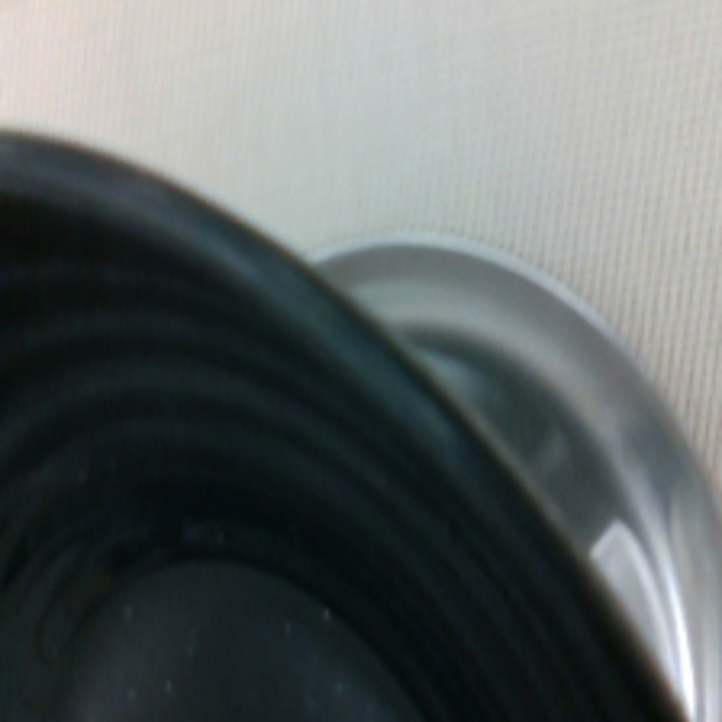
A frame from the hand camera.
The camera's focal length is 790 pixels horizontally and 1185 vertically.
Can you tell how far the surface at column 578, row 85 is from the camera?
19.2 cm
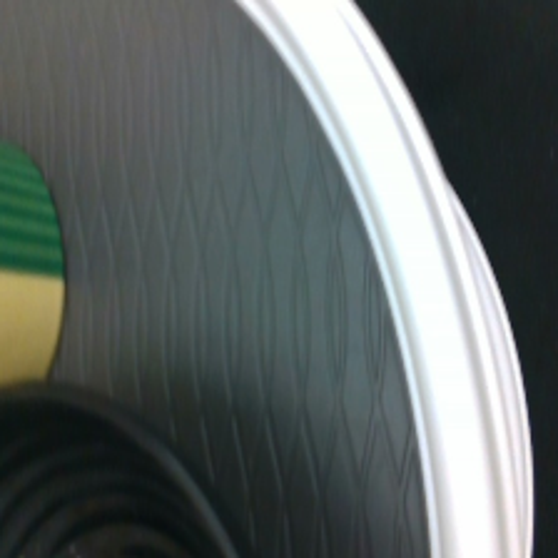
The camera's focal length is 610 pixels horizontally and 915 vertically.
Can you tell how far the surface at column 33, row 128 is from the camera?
19.5 cm
